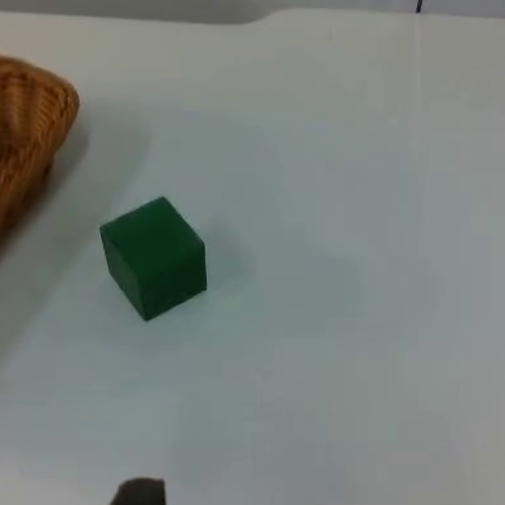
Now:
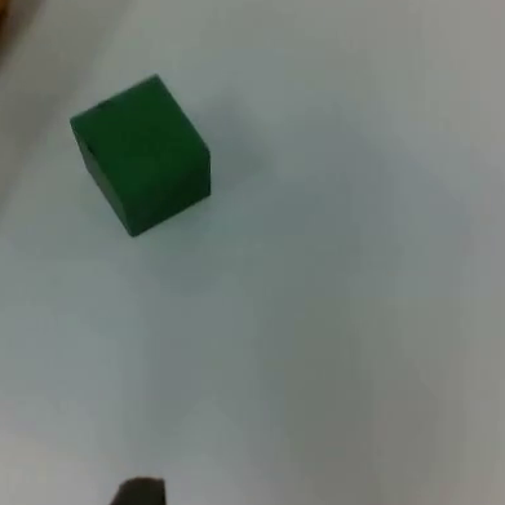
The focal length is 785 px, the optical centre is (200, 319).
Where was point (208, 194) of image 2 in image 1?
[205, 288]
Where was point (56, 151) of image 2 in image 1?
[86, 264]
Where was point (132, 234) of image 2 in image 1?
[145, 318]
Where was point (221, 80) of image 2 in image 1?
[213, 211]
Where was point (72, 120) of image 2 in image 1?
[101, 228]
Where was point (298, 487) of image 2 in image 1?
[290, 503]
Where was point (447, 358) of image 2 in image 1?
[405, 398]
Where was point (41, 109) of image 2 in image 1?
[76, 236]
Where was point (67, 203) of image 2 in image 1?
[95, 299]
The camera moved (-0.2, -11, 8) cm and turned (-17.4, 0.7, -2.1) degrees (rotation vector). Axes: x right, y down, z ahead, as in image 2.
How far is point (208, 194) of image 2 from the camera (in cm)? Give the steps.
Match in image 1: (205, 288)
Lens distortion: small
Without the rotation = (205, 288) rotated by (17.4, -0.7, 2.1) degrees = (201, 39)
Parallax in y = 39 − 194 = -155 px
Pixels from centre = 39 − 319 = -280 px
Depth = (focal length × move down − pixels from centre × move ahead) ÷ parallax = (785 × (-11) − (-280) × 8) ÷ (-155) = (-8635 − (-2240)) ÷ (-155) = -6395 ÷ (-155) = 41.3 cm
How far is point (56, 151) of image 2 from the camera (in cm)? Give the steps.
Match in image 1: (86, 264)
Lens distortion: small
Without the rotation = (86, 264) rotated by (17.4, -0.7, 2.1) degrees = (74, 6)
Parallax in y = 6 − 151 = -145 px
Pixels from centre = 6 − 319 = -313 px
Depth = (focal length × move down − pixels from centre × move ahead) ÷ parallax = (785 × (-11) − (-313) × 8) ÷ (-145) = (-8635 − (-2504)) ÷ (-145) = -6131 ÷ (-145) = 42.3 cm
